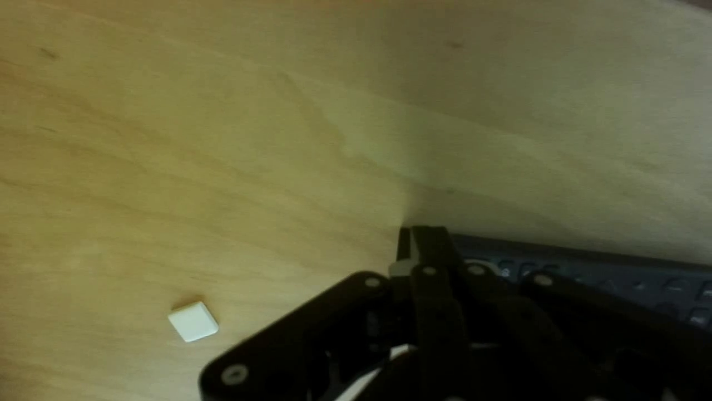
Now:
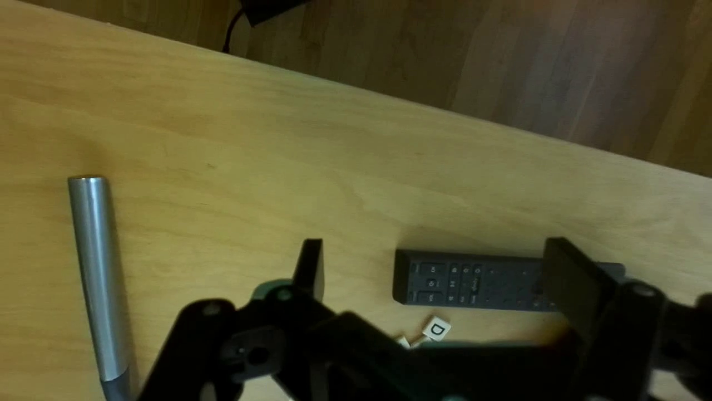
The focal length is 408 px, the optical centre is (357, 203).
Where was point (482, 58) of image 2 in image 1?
out of view
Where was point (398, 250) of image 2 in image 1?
[405, 230]
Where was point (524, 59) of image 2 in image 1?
out of view
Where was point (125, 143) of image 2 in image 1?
out of view
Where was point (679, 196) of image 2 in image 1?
out of view
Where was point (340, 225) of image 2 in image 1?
[300, 181]
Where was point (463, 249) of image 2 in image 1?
[523, 234]
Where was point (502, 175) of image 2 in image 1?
[616, 96]
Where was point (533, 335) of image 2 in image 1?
hidden
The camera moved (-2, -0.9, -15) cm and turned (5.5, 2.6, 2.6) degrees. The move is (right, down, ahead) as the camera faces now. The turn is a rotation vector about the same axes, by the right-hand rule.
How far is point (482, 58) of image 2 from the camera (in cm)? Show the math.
In image 1: out of view, so can't triangulate
Depth by eye ≈ 107.5 cm
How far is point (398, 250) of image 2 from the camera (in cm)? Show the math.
In image 1: (405, 230)
Lens distortion: small
Without the rotation = (405, 230) rotated by (-5.5, -2.6, -2.6) degrees = (389, 268)
Parallax in y = 268 − 250 = 18 px
Pixels from centre = 268 − 203 = 65 px
Depth = (focal length × move down − pixels from centre × move ahead) ÷ parallax = (408 × (-0.9) − 65 × (-15)) ÷ 18 = (-367.2 − (-975)) ÷ 18 = 607.8 ÷ 18 = 33.8 cm
